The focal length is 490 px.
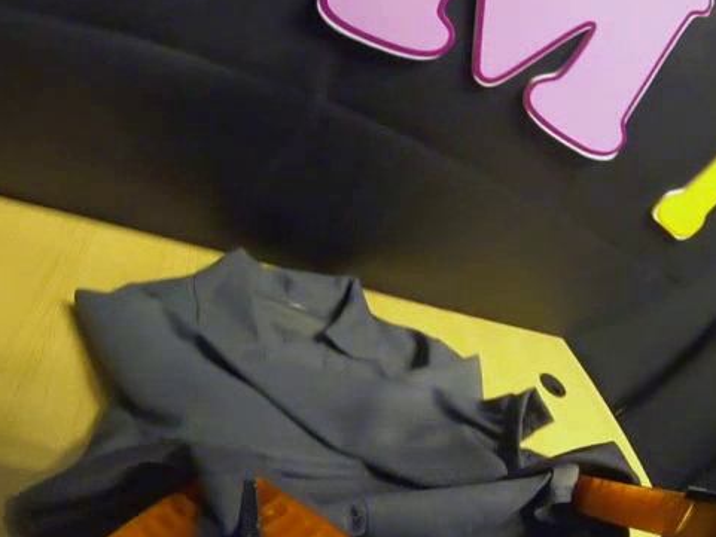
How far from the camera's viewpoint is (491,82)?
0.378m

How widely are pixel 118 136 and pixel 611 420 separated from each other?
2.565 feet

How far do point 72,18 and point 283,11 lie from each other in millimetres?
164

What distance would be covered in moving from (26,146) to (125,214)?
0.134 meters

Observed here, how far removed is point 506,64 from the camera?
0.366 m

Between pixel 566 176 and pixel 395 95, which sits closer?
pixel 395 95

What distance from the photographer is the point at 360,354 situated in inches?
19.39

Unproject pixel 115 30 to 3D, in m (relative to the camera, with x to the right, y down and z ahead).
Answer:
(-0.172, -0.213, 0.289)

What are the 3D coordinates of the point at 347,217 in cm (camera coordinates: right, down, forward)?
(-0.9, -5.8, 48.0)

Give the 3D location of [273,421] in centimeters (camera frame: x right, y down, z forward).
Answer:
(-6.2, 13.6, 35.0)

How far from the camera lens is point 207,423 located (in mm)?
315

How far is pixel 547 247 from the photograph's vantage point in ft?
1.851

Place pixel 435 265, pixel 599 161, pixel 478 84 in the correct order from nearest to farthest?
pixel 478 84 < pixel 599 161 < pixel 435 265

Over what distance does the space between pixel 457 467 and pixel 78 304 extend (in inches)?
14.33

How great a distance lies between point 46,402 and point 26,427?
0.030 m

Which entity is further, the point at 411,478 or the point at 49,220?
the point at 49,220

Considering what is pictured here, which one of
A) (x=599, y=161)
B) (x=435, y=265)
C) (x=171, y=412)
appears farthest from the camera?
(x=435, y=265)

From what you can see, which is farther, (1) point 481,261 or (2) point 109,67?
(1) point 481,261

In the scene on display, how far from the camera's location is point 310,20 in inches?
12.57

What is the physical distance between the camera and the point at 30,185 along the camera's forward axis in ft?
1.273

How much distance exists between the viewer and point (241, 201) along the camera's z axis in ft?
1.479

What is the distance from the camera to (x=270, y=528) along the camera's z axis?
10.7cm

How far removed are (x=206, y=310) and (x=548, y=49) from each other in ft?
1.395
